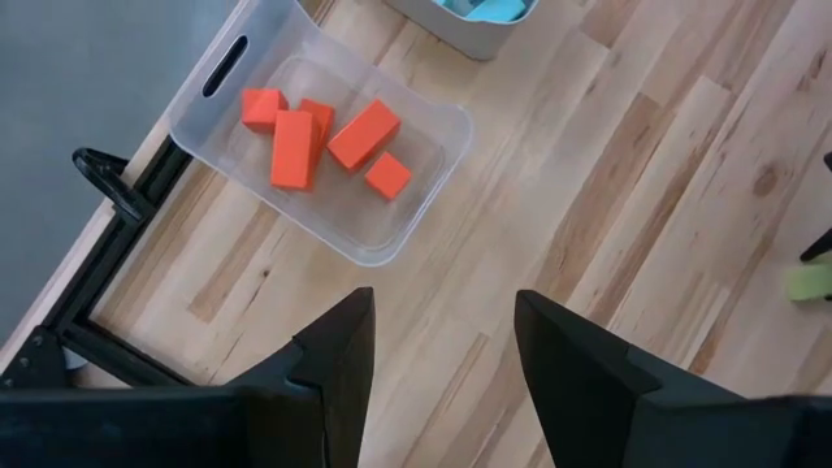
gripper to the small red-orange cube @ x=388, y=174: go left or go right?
left
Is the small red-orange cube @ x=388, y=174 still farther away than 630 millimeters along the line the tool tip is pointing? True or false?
false
